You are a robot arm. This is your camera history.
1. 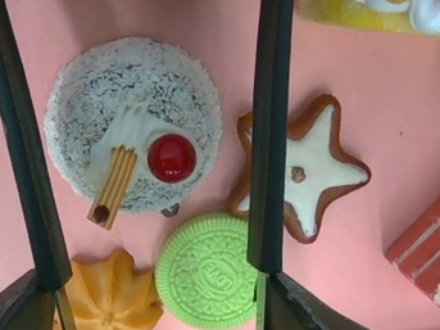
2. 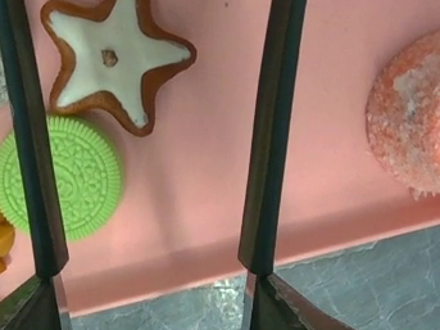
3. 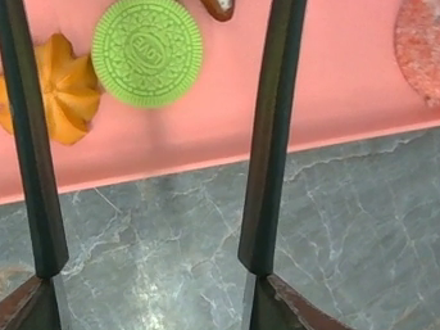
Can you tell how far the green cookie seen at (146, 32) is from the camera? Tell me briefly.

Somewhere near 220 millimetres.

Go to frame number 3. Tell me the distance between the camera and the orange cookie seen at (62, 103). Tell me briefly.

It's about 210 millimetres away.

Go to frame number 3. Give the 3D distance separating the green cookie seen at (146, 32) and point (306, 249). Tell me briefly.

Roughly 121 millimetres in a straight line.

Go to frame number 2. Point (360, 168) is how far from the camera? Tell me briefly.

Point (360, 168) sits about 208 millimetres away.

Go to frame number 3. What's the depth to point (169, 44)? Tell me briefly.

222 millimetres.

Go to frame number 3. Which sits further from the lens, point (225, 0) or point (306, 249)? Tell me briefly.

Looks like point (306, 249).

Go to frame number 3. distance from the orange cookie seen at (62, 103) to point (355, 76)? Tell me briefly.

They're about 127 millimetres apart.

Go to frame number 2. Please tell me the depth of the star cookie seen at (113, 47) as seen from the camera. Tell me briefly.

Its depth is about 174 millimetres.

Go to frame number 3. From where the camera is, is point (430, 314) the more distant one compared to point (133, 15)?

yes

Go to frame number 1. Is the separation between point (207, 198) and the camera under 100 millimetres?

no

